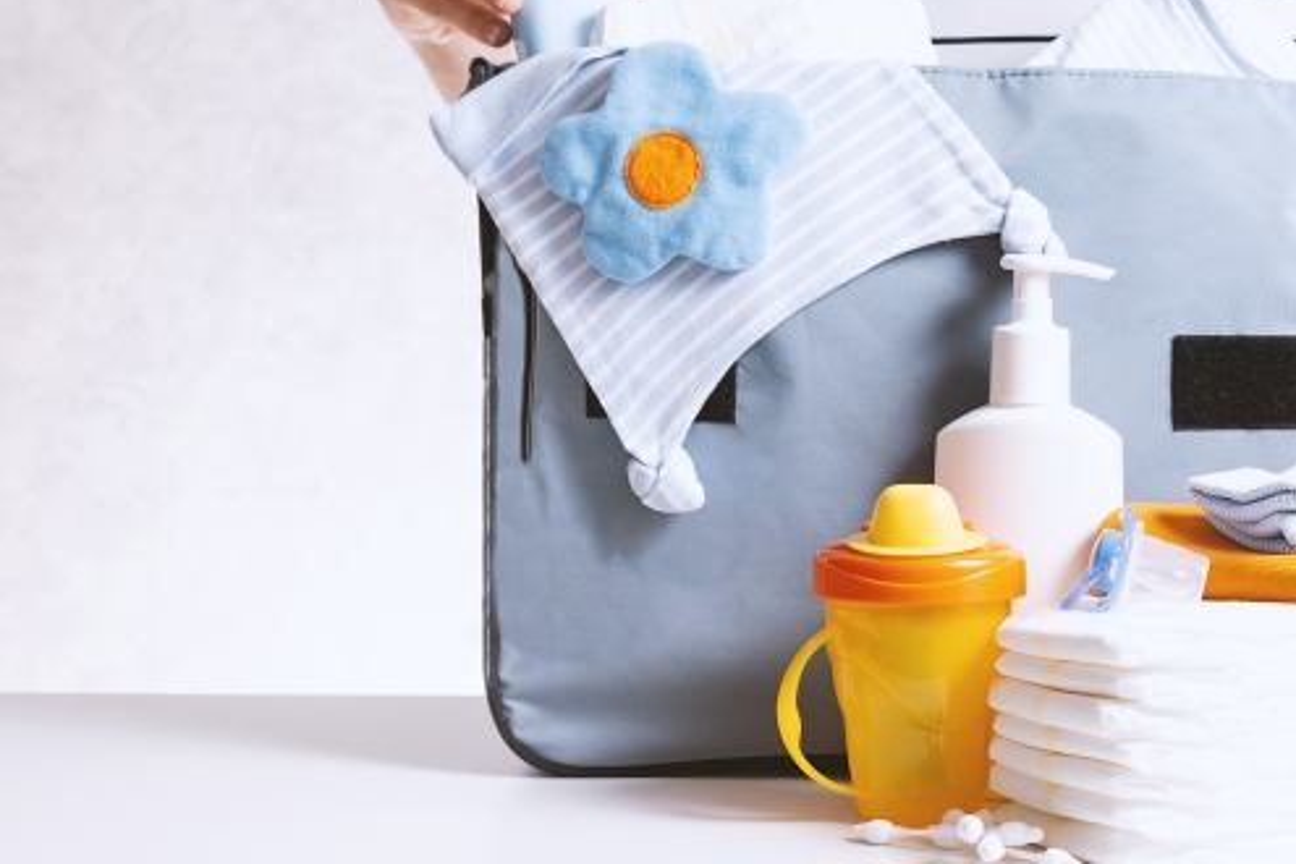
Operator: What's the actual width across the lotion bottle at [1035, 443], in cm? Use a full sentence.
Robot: Width-wise, the lotion bottle at [1035, 443] comes in at 7.0 centimeters.
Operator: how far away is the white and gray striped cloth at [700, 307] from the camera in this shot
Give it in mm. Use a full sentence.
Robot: Along the camera's viewing axis, the white and gray striped cloth at [700, 307] is 1113 millimeters out.
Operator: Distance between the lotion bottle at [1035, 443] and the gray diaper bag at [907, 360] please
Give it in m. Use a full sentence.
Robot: The segment joining the lotion bottle at [1035, 443] and the gray diaper bag at [907, 360] has a length of 0.088 meters.
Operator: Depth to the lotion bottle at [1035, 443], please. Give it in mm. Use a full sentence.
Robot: The distance from the camera to the lotion bottle at [1035, 443] is 1065 millimeters.
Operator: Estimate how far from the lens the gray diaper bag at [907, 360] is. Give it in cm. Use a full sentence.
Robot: The gray diaper bag at [907, 360] lies at roughly 112.9 centimeters from the camera.
